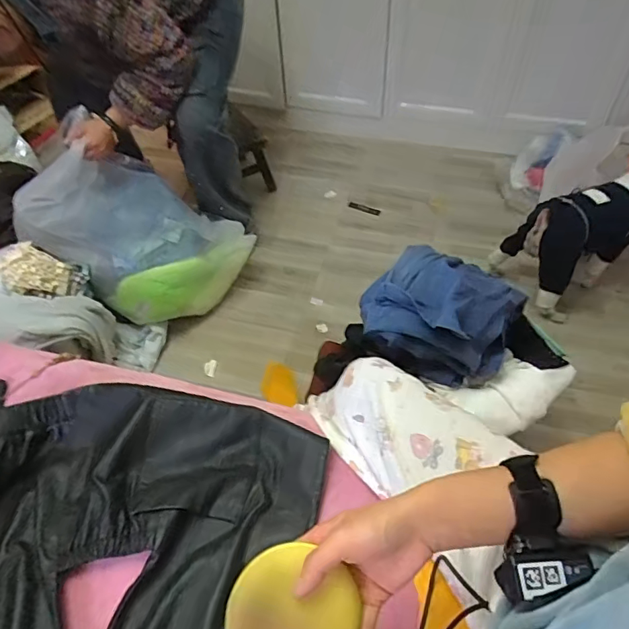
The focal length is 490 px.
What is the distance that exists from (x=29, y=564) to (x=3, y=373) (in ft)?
1.01

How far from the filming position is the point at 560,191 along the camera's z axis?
1.58 metres

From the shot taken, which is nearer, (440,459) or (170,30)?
(440,459)

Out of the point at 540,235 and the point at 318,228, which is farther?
the point at 318,228

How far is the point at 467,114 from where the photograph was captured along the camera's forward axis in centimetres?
172.5

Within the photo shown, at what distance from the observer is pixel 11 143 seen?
1716 millimetres

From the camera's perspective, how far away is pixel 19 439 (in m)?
0.65

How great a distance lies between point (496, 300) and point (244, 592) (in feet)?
2.16

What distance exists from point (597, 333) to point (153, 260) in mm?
1177

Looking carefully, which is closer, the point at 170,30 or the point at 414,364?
the point at 414,364

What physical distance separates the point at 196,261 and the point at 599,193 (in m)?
1.02

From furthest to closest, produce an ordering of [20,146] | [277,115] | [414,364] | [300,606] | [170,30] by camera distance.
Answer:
1. [277,115]
2. [20,146]
3. [170,30]
4. [414,364]
5. [300,606]

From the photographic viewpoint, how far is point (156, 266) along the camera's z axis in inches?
49.09

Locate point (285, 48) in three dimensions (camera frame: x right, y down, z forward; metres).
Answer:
(-0.108, -0.983, 1.829)

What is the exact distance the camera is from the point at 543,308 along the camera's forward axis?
1.34m

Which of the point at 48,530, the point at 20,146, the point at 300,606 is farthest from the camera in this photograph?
the point at 20,146

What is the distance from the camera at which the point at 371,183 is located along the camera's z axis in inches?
69.37

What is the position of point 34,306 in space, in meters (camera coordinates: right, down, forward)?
(-0.615, -0.018, 1.087)

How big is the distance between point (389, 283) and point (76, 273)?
78.6cm

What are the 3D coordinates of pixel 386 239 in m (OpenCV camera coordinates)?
(0.227, -0.238, 1.571)

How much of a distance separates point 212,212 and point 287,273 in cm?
28.2

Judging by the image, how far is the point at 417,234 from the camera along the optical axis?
160.4 centimetres

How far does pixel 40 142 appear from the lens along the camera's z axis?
2.04 metres
